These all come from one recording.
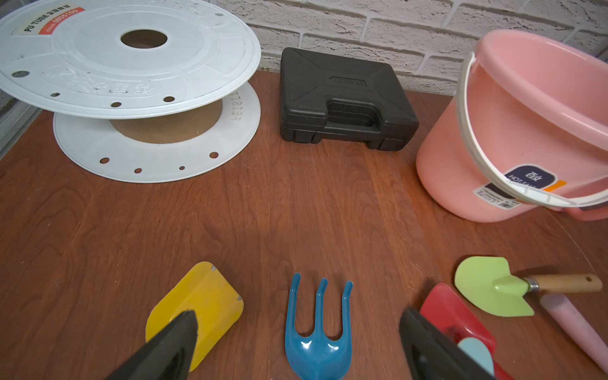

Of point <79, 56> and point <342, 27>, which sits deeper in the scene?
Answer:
point <342, 27>
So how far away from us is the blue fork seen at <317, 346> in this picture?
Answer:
220 millimeters
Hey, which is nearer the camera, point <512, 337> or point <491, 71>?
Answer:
point <491, 71>
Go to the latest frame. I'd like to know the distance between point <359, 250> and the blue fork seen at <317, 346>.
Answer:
118 millimeters
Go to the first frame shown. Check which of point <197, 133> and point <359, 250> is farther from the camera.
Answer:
point <197, 133>
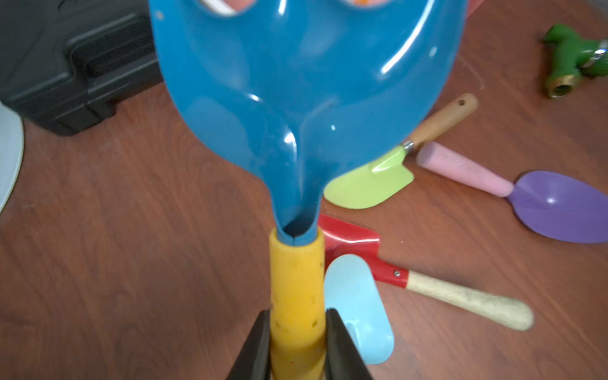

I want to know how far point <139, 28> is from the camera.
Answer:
234 millimeters
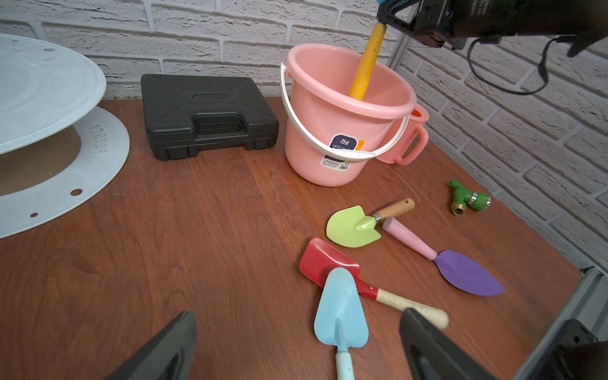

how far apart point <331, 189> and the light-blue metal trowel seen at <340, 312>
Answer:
218 millimeters
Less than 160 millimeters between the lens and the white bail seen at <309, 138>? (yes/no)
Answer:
no
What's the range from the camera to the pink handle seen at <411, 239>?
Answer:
367 millimeters
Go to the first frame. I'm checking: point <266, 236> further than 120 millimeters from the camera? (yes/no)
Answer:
yes
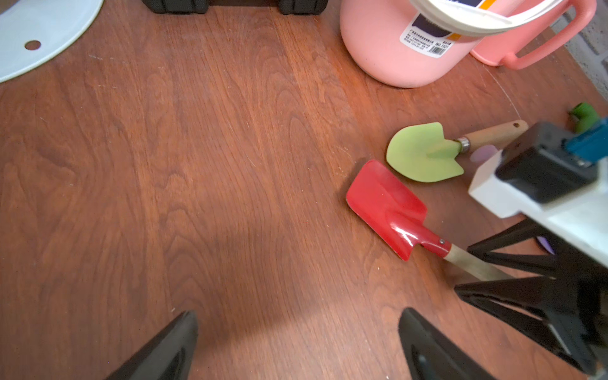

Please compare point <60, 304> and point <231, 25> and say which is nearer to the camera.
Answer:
point <60, 304>
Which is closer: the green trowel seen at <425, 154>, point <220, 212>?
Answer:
point <220, 212>
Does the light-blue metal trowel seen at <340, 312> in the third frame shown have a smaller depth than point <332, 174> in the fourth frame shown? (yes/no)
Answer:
no
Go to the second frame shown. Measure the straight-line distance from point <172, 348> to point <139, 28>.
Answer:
313 millimeters
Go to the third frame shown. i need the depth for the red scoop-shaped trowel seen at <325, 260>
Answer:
316 millimeters
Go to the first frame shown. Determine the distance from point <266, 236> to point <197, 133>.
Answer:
189 millimeters
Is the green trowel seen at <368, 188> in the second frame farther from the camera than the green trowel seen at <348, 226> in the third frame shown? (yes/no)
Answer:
no
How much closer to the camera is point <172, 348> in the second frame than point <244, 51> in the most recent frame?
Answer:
60 millimeters
